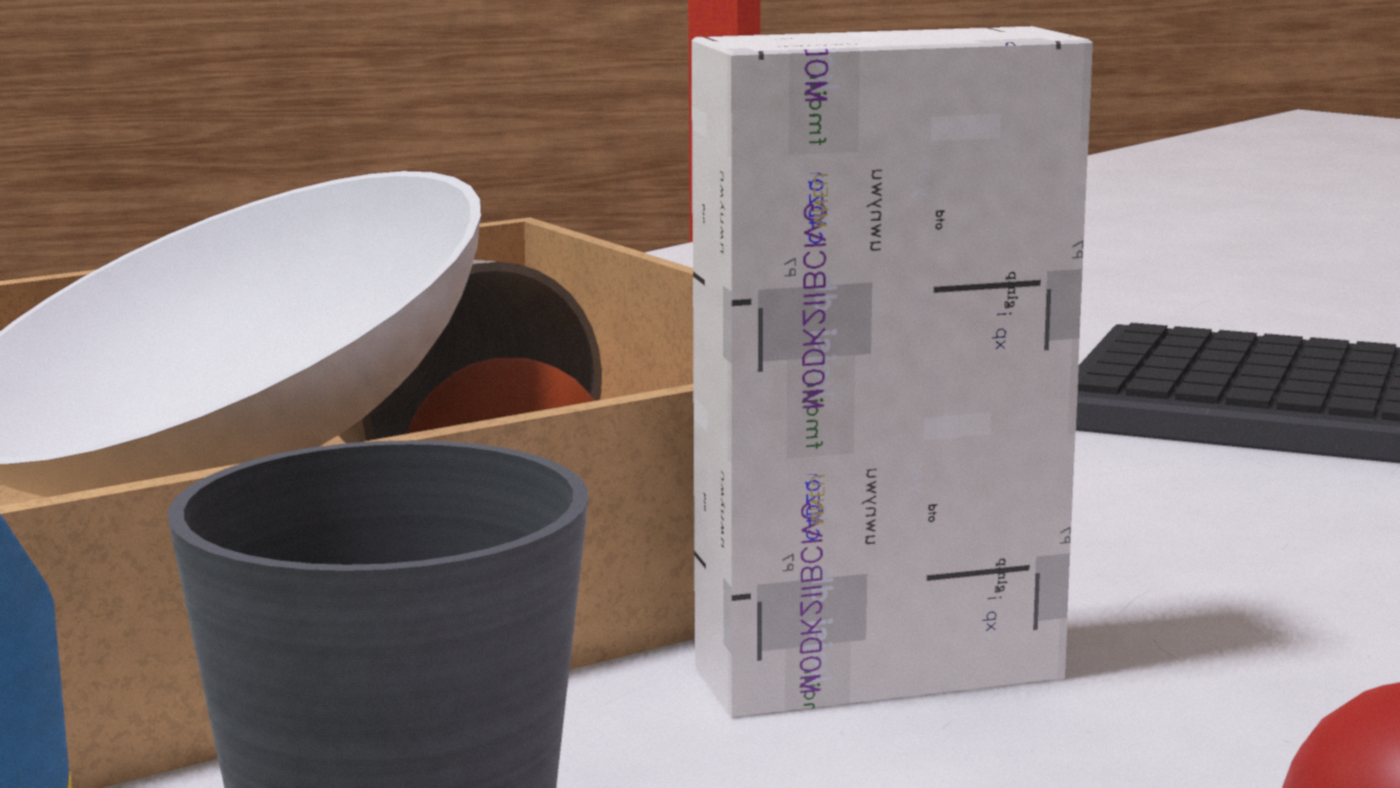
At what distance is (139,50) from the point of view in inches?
132.08

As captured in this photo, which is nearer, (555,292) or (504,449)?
(504,449)

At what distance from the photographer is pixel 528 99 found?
3.502 m

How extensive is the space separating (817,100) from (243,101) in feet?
9.854

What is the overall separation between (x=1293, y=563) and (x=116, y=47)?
2.946m

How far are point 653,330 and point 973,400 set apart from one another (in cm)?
24.0

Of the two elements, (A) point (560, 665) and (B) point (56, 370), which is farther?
(B) point (56, 370)

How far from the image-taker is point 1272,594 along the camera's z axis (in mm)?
655

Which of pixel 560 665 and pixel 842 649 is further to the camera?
pixel 842 649

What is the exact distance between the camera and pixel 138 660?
0.527 m

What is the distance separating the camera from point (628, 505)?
59.9cm

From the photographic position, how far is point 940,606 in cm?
57.5

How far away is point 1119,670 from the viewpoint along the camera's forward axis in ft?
1.961

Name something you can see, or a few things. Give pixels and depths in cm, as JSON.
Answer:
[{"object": "box", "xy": [885, 360], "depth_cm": 55.2}]

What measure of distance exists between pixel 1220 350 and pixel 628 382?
25.6cm

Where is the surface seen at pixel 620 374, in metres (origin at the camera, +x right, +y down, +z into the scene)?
(-0.030, -0.007, 0.807)

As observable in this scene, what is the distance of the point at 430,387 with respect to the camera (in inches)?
31.03

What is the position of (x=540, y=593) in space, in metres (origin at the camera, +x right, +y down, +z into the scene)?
(-0.030, 0.038, 0.406)
